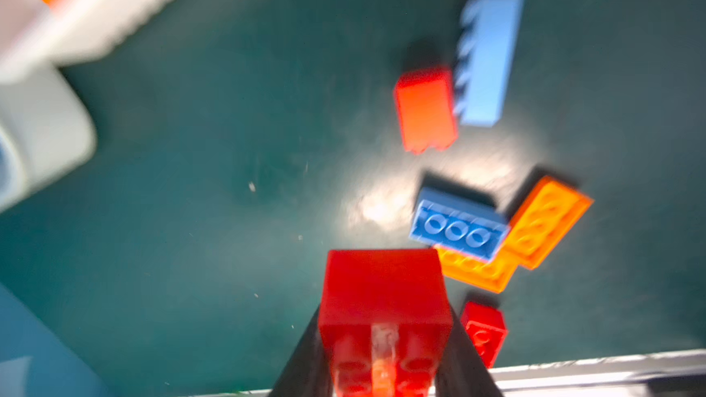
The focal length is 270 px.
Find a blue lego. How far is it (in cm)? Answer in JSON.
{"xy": [454, 222], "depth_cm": 20.1}
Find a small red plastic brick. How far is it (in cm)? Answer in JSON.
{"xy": [481, 319], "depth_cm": 23.8}
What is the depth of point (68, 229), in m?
0.322
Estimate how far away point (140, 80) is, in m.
0.232
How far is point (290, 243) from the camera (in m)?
0.267
